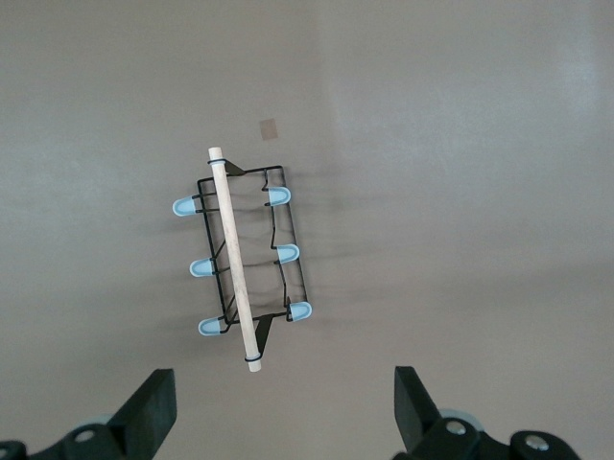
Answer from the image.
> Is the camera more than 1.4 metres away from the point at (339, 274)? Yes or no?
no
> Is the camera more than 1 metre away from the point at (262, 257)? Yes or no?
no
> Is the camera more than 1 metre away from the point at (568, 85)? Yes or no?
no
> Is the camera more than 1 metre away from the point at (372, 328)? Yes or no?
no
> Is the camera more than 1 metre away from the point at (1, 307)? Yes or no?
no
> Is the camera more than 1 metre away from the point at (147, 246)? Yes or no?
no
